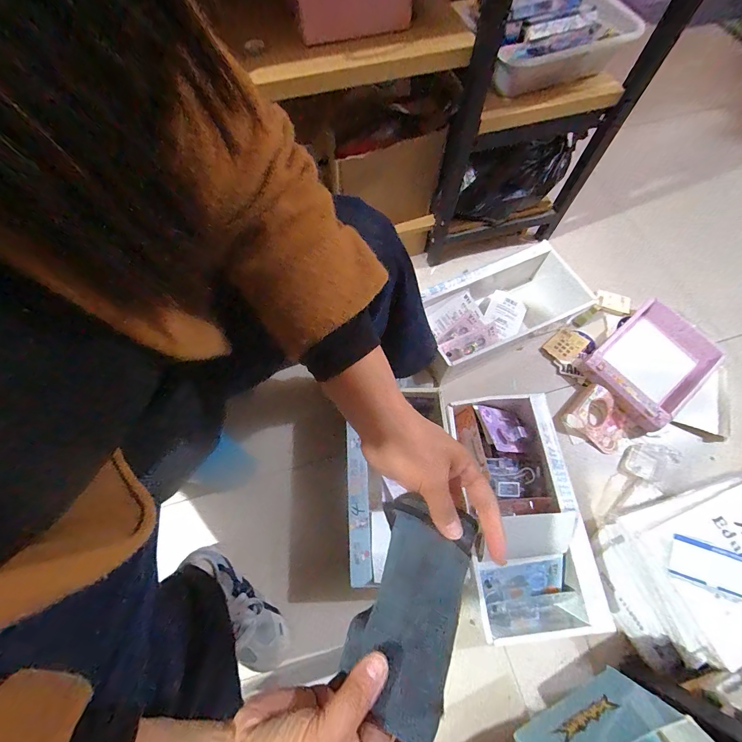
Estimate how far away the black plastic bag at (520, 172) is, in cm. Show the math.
Edges: (454, 216), (587, 132)
Physical size: about 36.6 cm
Apparent size = sqrt((587 - 454)^2 + (216 - 132)^2) = 157 px
Focal length: about 340 px
Distance from the camera = focal length * physical size / apparent size = 340 * 36.6 / 157 = 79.3 cm
